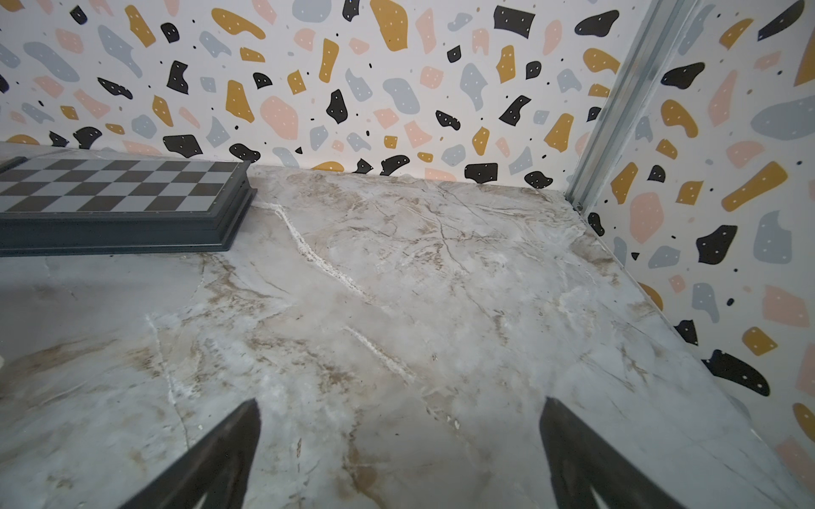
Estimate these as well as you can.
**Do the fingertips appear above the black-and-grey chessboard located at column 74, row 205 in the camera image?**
No.

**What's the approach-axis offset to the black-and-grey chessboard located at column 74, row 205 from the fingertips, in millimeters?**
196mm along the approach axis.

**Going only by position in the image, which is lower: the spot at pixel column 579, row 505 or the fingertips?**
The spot at pixel column 579, row 505 is lower in the image.

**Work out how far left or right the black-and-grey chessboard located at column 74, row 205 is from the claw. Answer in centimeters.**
From here, 29.9cm to the left.

